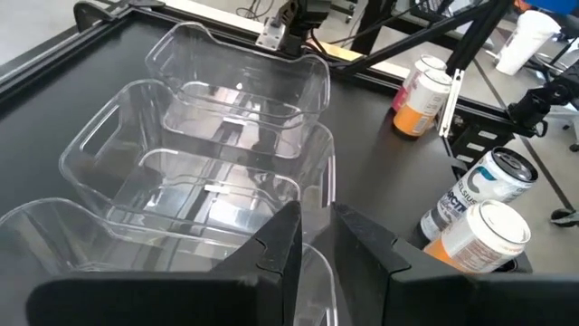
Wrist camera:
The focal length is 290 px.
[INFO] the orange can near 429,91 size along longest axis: 5.2 inches
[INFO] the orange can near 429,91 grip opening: 2.4 inches
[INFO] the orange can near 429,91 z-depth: 20.9 inches
